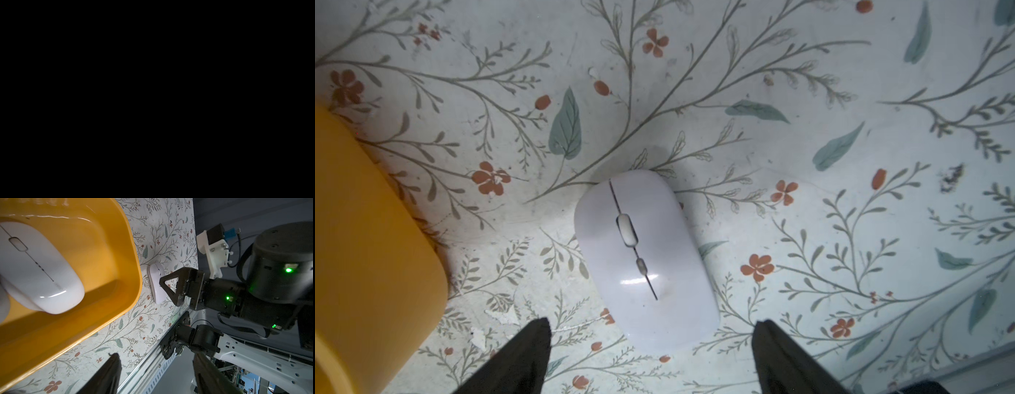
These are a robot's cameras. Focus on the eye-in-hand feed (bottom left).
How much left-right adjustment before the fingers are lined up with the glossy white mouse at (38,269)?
13.4 centimeters to the left.
